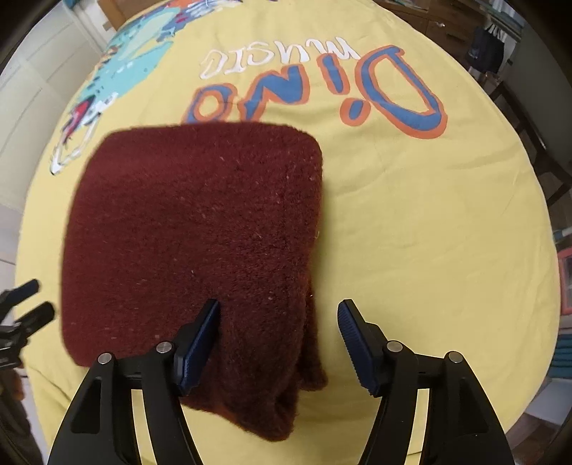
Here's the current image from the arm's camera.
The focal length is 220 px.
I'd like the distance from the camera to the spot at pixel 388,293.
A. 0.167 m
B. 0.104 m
A.

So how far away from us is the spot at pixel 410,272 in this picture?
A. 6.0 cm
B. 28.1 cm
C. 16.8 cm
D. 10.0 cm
C.

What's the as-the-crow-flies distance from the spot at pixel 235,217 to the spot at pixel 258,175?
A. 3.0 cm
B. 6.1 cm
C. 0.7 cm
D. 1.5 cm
A.

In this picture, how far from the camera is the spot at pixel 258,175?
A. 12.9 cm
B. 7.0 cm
A.

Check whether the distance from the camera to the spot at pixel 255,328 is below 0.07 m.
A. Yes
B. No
B.

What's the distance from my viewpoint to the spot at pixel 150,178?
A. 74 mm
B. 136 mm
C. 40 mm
B.

